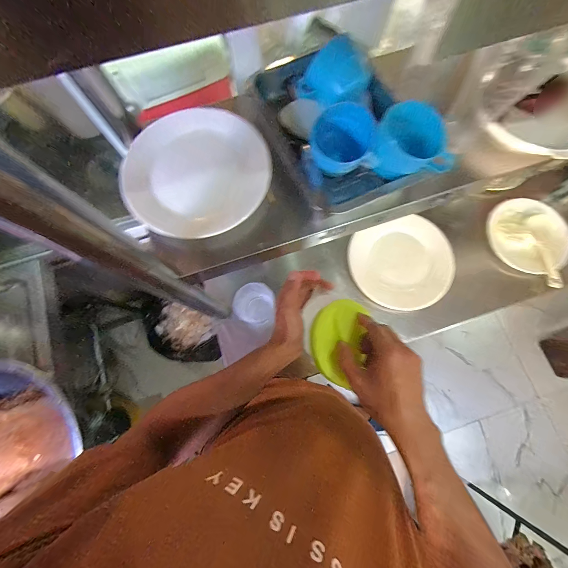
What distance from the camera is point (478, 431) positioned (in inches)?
52.35

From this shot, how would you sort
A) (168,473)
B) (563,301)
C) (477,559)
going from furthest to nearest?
(563,301), (168,473), (477,559)

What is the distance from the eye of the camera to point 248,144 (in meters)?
0.376

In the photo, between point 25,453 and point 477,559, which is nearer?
point 477,559

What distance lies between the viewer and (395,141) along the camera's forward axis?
35.0 centimetres

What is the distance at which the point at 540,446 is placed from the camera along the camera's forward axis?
1249mm

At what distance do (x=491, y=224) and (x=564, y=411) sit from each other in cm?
152.5

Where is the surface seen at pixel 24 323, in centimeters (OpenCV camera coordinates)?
(-68.5, 10.5, 69.7)

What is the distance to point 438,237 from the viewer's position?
66.2 cm

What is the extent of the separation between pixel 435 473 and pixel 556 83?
0.547 metres

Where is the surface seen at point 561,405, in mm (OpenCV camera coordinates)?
(1528, 667, 1455)

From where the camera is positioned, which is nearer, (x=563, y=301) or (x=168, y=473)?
(x=168, y=473)

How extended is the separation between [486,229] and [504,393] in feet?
3.773

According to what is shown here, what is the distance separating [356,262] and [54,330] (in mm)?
824

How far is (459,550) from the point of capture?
27.5 cm

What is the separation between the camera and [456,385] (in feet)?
4.579

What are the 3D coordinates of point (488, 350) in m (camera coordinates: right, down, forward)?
(1.086, 0.354, 1.406)

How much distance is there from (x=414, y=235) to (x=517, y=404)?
128.1 centimetres

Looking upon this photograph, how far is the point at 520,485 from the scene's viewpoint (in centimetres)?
127.4

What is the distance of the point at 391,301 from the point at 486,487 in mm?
1390

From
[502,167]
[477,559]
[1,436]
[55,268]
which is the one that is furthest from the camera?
[55,268]

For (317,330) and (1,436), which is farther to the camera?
(1,436)

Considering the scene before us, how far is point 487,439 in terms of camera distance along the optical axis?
1334mm
